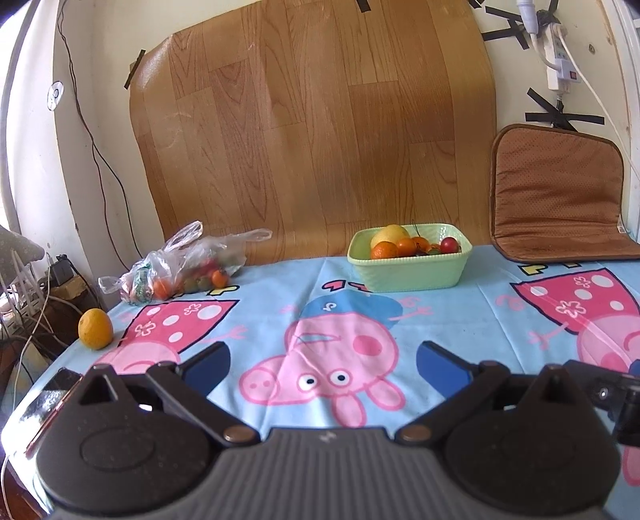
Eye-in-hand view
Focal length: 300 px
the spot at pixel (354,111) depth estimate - 47.3 cm
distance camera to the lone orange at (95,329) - 35.0 cm
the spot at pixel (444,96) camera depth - 42.5 cm
